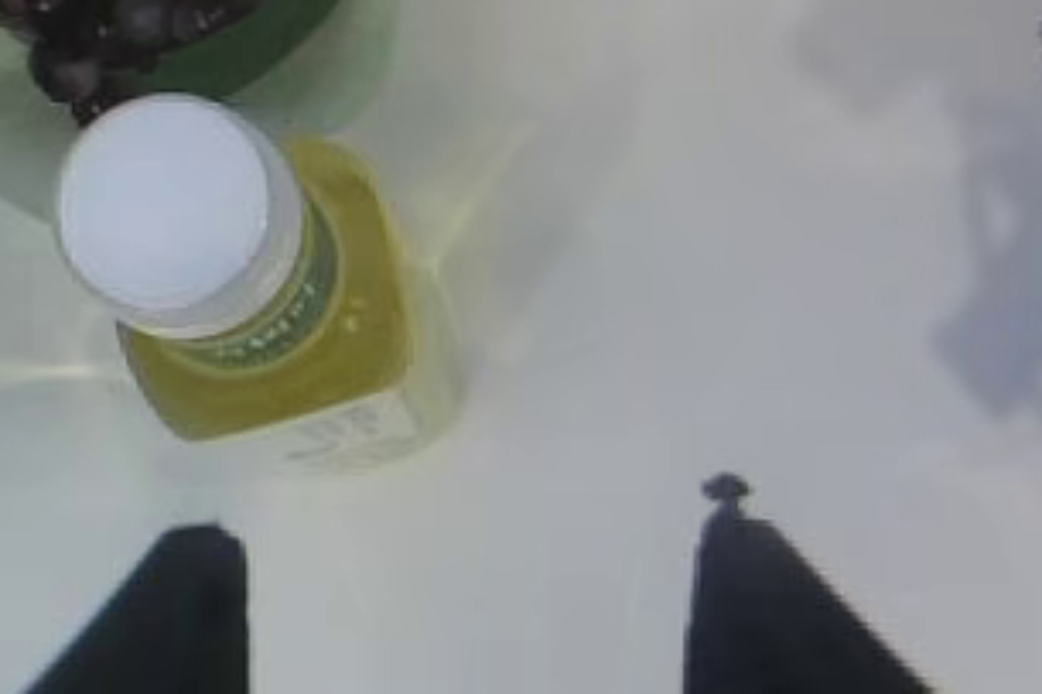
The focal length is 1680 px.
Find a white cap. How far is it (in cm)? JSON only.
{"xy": [179, 206], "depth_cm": 28.4}
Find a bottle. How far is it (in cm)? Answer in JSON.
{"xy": [247, 271], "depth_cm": 28.4}
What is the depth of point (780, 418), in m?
0.47
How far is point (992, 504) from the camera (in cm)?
45.4
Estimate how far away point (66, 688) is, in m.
0.09
